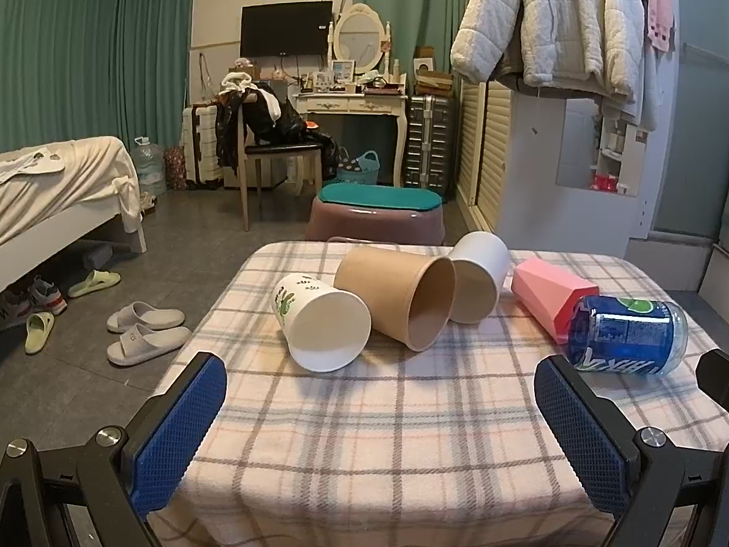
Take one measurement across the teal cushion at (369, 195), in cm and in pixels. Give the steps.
True span ~ 30.1 cm
Endpoints: (320, 192), (441, 201)
Span in pixels = sqrt((441 - 320)**2 + (201 - 192)**2) = 121 px
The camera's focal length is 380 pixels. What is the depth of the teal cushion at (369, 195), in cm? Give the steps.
Depth = focal length * true span / span in pixels = 380 * 30.1 / 121 = 94.5 cm
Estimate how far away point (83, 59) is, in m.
2.186
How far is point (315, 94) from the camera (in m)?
2.260
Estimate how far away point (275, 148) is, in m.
1.762
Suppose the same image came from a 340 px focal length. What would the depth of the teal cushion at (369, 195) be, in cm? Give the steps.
Depth = focal length * true span / span in pixels = 340 * 30.1 / 121 = 84.6 cm
